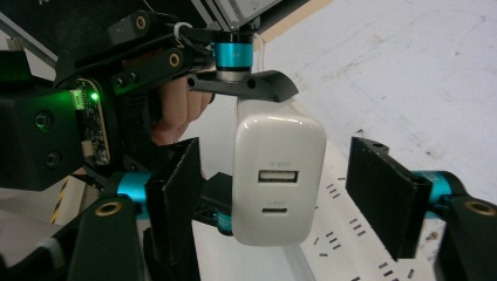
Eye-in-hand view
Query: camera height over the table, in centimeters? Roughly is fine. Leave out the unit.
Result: 28
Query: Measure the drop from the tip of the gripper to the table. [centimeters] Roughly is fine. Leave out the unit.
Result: 19
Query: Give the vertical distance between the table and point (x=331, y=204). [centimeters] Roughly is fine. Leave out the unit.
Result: 3
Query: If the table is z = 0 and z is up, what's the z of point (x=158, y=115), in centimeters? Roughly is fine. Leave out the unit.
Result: 20
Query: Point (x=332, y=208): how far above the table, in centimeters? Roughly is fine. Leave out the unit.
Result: 3
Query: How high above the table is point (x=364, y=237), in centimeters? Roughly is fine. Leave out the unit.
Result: 3
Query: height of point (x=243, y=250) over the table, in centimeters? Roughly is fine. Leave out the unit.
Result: 0
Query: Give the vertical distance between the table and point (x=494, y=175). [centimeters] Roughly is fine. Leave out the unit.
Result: 0
